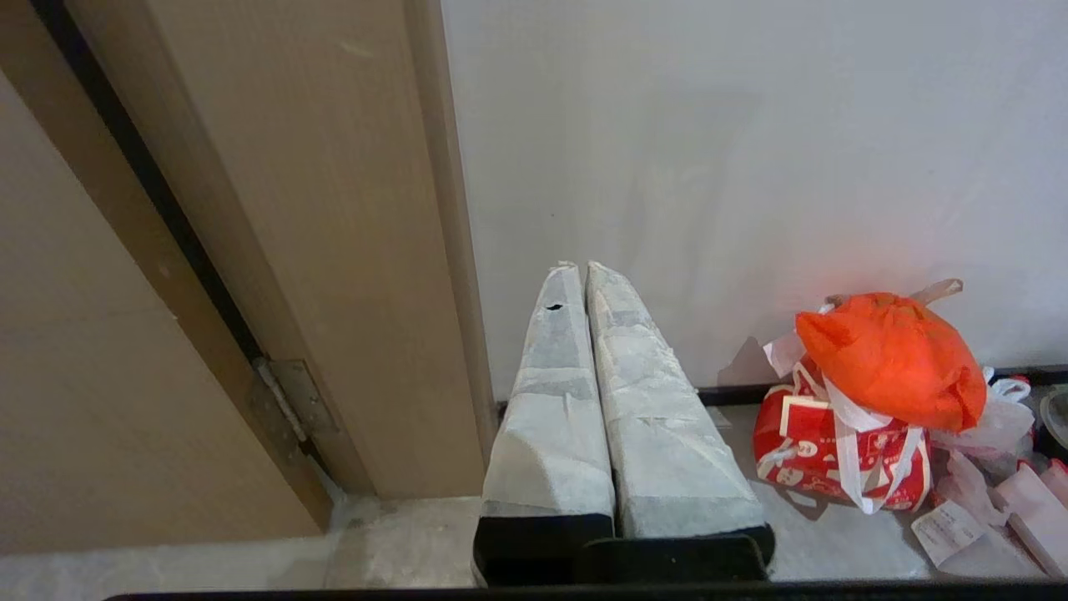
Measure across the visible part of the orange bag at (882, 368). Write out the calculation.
Physical size ≈ 18.4 cm
Endpoints: (830, 379), (969, 351)
Size in pixels = √((969 - 830)² + (379 - 351)²) = 142 px
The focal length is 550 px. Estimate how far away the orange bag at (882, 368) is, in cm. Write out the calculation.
Distance = focal length × physical size / size in pixels = 550 × 18.4 / 142 = 71.3 cm
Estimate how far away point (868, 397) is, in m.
0.683
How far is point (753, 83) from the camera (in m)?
0.596
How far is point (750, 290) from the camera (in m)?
0.813
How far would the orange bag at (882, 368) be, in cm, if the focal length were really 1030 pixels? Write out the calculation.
Distance = focal length × physical size / size in pixels = 1030 × 18.4 / 142 = 133.5 cm
